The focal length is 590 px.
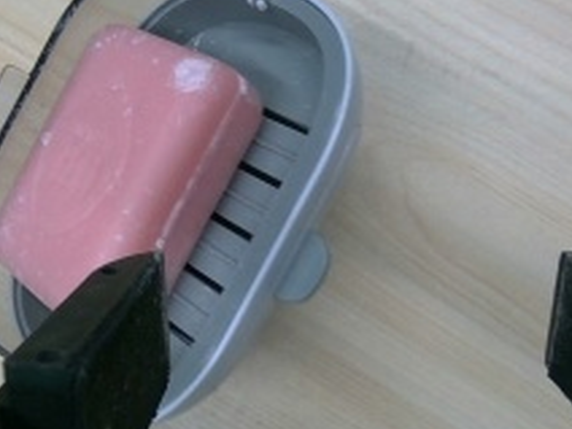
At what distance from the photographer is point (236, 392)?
0.206 m

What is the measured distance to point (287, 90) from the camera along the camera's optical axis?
172 mm

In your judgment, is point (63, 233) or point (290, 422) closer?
point (63, 233)

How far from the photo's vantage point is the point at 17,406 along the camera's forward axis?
0.218 feet

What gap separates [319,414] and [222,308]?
2.81 inches

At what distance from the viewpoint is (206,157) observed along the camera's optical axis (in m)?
0.152

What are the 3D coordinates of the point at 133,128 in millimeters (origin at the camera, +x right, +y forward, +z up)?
(-38, 152, 22)

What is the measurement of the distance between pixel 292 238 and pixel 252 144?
0.110 feet

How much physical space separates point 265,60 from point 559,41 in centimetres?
10.4

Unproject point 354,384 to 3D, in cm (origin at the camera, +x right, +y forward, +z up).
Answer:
(2.4, 20.2, -6.0)

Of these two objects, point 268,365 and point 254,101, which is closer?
point 254,101

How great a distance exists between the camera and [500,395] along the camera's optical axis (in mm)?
197

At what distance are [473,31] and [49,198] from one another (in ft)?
0.482

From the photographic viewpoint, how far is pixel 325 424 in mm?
202

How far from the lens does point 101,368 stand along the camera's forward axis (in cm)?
7.2

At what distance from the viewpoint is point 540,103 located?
20.0 cm

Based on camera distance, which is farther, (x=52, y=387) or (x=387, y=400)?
(x=387, y=400)
